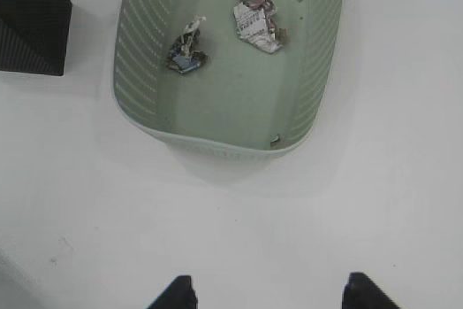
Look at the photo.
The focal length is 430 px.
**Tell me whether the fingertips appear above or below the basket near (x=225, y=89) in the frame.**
below

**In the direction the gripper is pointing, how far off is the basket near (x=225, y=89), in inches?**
12.2 inches

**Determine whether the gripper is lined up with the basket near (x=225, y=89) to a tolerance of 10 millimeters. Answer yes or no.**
no

